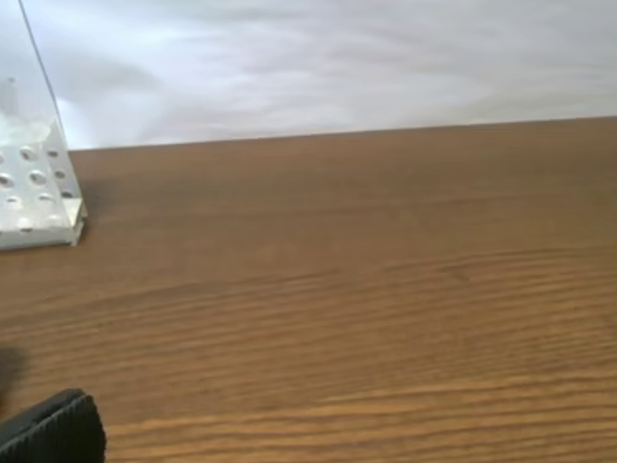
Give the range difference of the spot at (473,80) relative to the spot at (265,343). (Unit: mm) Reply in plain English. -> It's 263 mm deeper.
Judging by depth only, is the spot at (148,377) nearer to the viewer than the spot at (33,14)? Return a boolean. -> true
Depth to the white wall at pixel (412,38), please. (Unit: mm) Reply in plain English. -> About 576 mm.
